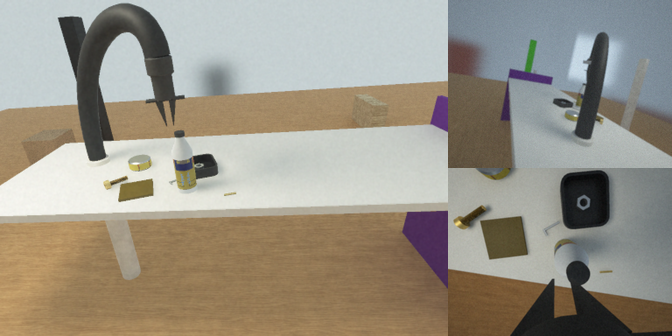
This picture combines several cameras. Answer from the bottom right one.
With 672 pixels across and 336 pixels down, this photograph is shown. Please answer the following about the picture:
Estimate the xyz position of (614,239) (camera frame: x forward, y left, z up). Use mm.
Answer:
(338, -158, 36)

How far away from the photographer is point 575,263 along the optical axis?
14.5 cm

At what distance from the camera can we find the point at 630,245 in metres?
0.345

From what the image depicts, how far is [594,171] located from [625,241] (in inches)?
8.10

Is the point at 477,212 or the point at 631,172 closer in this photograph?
the point at 477,212

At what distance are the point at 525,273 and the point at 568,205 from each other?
0.752 ft

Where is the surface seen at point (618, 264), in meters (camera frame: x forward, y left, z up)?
(0.355, -0.179, -0.040)

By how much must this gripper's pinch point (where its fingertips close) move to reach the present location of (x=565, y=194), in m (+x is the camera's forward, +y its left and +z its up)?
(0.179, -0.011, 0.182)

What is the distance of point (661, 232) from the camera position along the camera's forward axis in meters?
0.342

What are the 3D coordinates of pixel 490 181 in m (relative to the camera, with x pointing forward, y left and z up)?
(0.293, 0.175, 0.180)

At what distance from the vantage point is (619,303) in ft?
3.604

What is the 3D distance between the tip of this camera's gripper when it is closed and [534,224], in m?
0.232

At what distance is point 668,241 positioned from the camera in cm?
34.8

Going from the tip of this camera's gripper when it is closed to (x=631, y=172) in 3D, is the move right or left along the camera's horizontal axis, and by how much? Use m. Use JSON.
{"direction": "right", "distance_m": 0.186}

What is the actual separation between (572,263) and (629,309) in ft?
4.231

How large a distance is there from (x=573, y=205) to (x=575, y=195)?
2.5cm

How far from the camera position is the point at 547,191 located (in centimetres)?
30.4

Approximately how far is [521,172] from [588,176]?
0.167 metres

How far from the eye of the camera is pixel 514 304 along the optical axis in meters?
1.044

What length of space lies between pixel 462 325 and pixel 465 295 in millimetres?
306

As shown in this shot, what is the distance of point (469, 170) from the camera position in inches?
11.25

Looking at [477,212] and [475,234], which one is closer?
[477,212]

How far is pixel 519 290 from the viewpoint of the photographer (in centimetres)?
102.1
